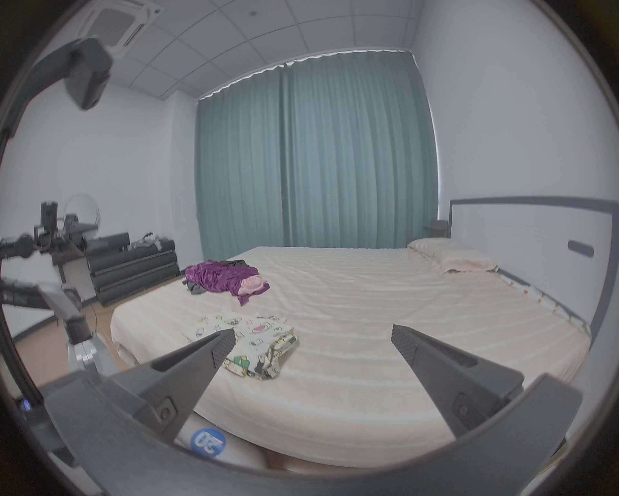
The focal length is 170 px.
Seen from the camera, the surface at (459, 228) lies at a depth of 1.13 m.
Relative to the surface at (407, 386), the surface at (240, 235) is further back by 1.98 m.
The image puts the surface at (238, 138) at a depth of 1.92 m.
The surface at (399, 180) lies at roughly 1.59 m from the camera.
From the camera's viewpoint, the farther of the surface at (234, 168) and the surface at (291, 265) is the surface at (234, 168).
